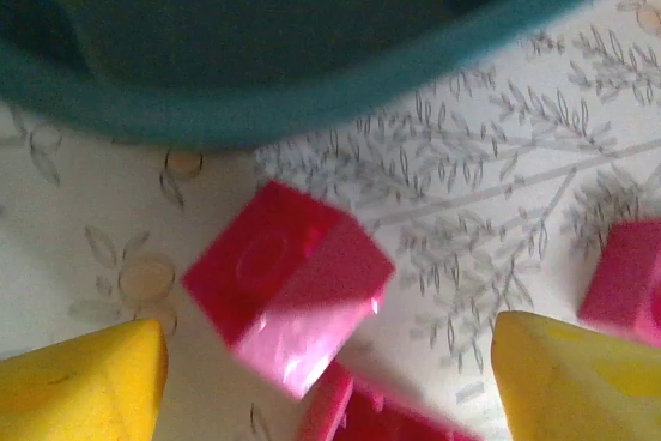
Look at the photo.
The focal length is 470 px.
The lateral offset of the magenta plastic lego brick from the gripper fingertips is 8 mm to the left.
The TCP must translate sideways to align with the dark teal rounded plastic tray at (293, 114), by 5 mm to the left.
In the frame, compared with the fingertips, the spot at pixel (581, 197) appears higher.
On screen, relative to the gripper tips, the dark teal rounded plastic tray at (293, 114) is higher.
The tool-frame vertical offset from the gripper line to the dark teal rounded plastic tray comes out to 54 mm up.
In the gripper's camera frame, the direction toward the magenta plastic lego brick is up.
